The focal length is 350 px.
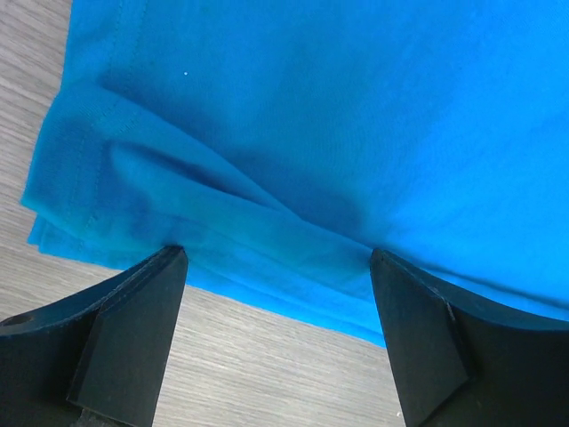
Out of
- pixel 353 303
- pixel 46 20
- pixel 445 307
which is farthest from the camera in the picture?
pixel 353 303

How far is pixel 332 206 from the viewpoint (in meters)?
0.16

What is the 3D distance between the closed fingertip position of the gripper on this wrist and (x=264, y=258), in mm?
6

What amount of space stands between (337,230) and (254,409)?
133mm

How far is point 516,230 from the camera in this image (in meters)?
0.18

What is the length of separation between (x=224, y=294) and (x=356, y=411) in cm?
13.7

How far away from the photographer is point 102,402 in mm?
82

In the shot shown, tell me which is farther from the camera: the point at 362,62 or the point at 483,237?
the point at 483,237

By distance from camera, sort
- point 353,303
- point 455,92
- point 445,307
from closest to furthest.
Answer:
point 445,307 → point 455,92 → point 353,303

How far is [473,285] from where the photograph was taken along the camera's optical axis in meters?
0.19

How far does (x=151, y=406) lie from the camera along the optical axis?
0.11 metres

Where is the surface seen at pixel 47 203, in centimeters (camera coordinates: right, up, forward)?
(-8.4, 0.4, 12.2)

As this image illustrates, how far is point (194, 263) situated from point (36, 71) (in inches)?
3.53

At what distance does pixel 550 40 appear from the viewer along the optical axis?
136mm

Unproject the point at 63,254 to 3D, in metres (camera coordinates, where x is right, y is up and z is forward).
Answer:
(-0.087, -0.015, 0.136)

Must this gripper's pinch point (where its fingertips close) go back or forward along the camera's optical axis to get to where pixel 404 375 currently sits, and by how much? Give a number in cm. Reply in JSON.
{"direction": "back", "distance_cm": 3.7}

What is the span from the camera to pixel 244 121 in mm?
135

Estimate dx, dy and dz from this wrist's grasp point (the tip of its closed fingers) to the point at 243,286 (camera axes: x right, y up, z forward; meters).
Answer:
(-0.016, -0.015, 0.012)

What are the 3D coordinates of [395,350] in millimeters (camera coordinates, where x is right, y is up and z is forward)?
(38, -47, 121)

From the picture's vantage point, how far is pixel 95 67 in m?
0.12

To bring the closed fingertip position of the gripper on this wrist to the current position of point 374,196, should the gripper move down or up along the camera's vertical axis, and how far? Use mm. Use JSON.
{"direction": "up", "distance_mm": 27}

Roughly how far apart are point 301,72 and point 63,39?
0.268ft

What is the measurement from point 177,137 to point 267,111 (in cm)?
3.5

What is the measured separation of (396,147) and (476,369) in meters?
0.10

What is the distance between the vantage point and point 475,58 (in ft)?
0.44

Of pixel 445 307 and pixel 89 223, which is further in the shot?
pixel 89 223
